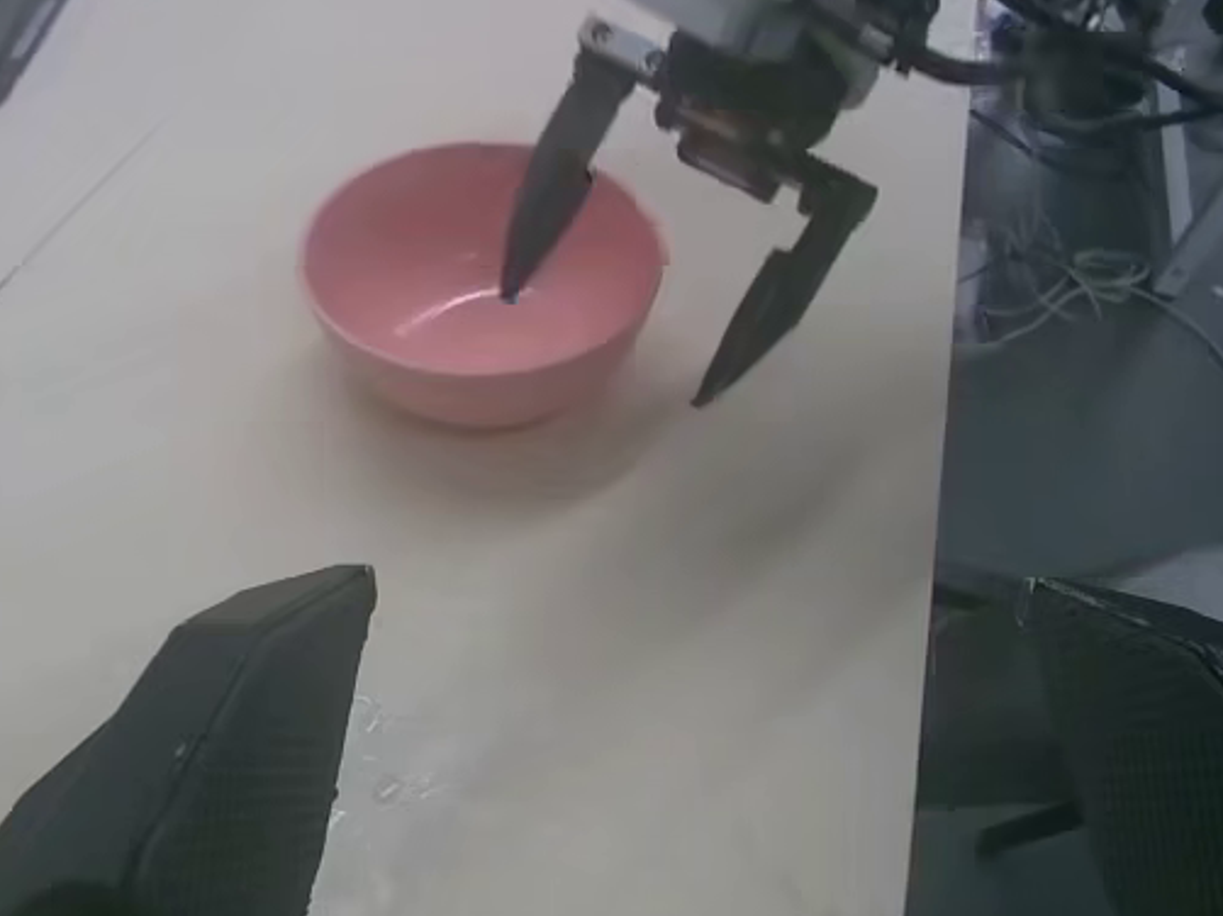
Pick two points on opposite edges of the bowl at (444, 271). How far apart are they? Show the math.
True size ≈ 12.4 cm
Endpoints: (312, 226), (635, 337)
Apparent size = √((635 - 312)² + (337 - 226)²) = 342 px
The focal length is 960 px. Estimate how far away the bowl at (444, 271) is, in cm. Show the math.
Depth = focal length × true size / apparent size = 960 × 12.4 / 342 = 34.8 cm
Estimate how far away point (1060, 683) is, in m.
0.09
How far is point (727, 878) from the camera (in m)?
0.27
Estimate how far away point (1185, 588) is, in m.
0.43
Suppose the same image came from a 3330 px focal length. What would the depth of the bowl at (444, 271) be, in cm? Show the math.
Depth = focal length × true size / apparent size = 3330 × 12.4 / 342 = 120.7 cm
